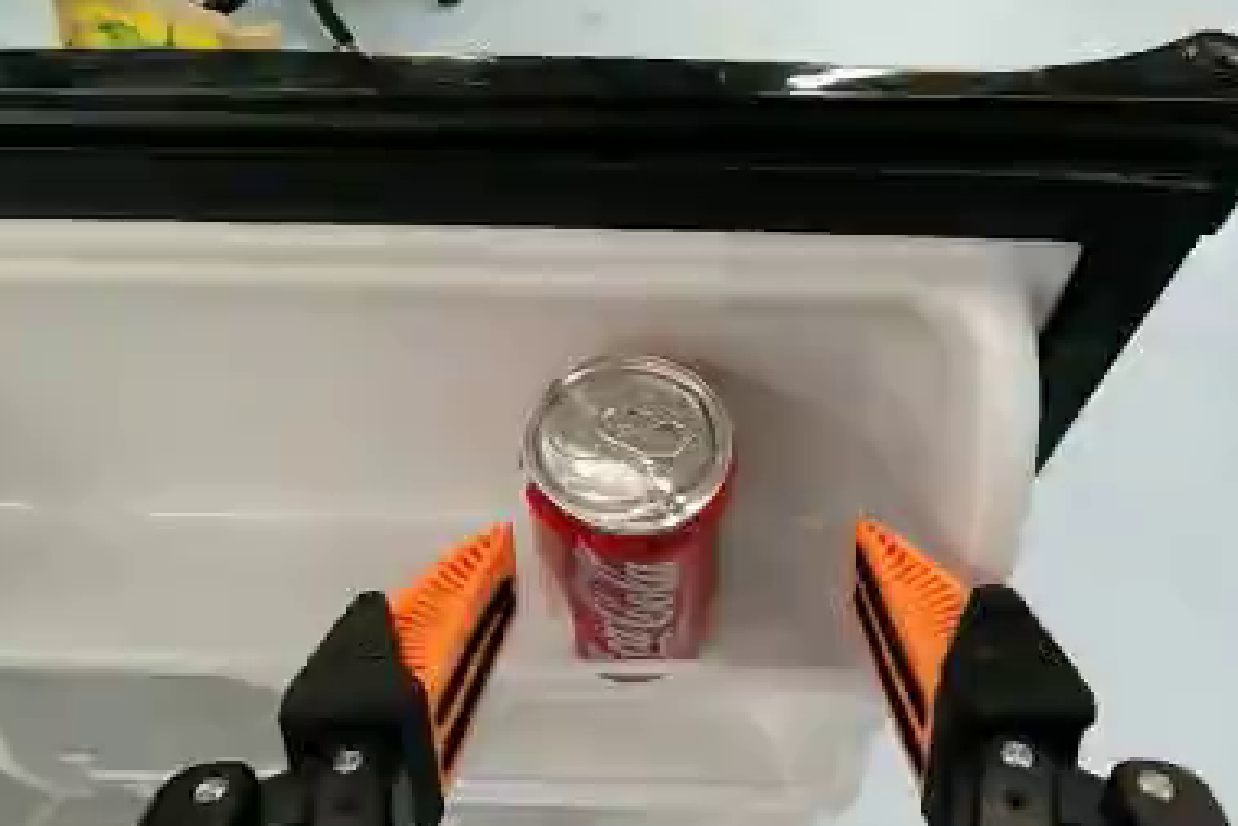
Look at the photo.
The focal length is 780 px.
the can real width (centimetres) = 4.6
